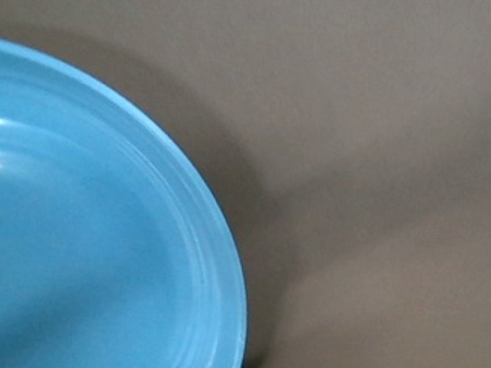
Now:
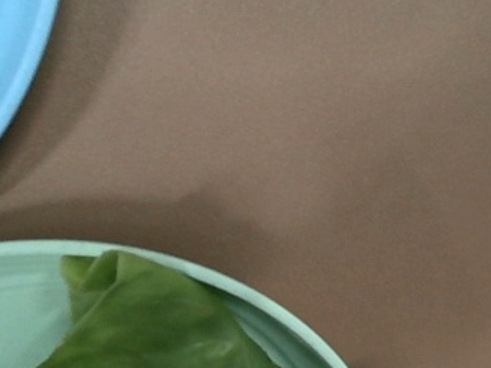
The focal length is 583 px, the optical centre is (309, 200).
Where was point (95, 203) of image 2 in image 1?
out of view
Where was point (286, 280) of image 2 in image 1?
out of view
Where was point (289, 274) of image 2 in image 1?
out of view
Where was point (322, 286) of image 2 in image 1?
out of view
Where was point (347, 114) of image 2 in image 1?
out of view
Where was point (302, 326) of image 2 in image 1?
out of view
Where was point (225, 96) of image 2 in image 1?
out of view
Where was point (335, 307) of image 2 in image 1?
out of view
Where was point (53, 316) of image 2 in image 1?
out of view
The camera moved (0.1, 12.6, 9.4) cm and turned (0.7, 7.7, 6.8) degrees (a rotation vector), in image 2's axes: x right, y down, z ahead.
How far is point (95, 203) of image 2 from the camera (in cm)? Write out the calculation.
Match in image 1: out of view, so can't triangulate
Depth ≈ 15.9 cm
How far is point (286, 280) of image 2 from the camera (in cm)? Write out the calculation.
Match in image 1: out of view, so can't triangulate
Depth ≈ 18.0 cm
